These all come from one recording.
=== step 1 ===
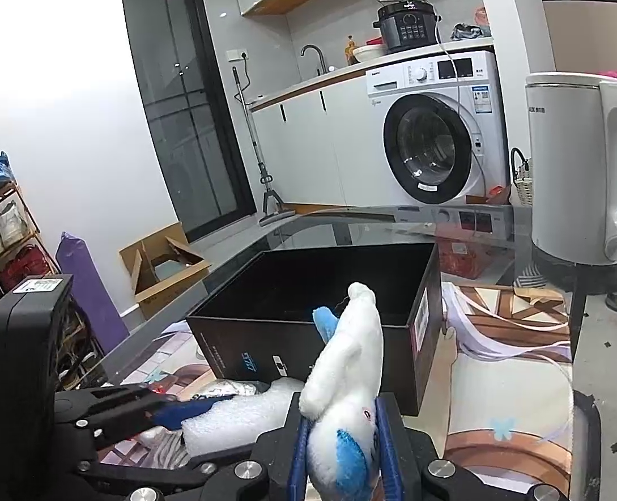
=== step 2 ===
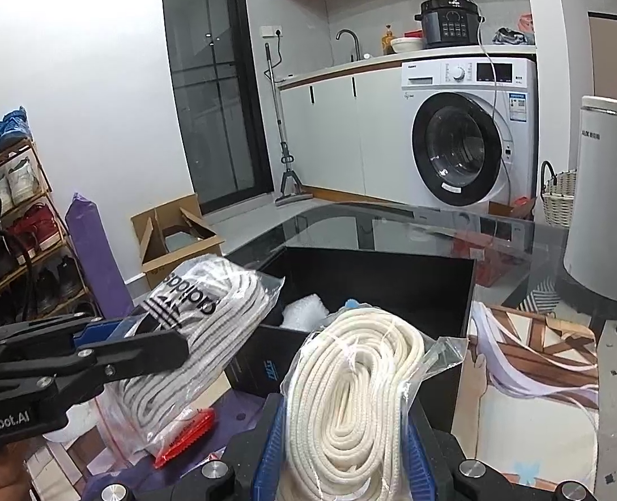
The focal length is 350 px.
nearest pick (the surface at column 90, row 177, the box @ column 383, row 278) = box @ column 383, row 278
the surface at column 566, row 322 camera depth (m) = 0.26
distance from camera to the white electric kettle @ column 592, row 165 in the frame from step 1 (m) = 0.28
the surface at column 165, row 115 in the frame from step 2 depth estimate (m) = 1.44
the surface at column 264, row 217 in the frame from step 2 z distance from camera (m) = 2.35
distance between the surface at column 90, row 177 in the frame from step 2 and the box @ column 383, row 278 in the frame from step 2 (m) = 1.50
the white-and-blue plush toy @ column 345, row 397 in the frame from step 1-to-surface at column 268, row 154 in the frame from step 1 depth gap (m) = 2.40
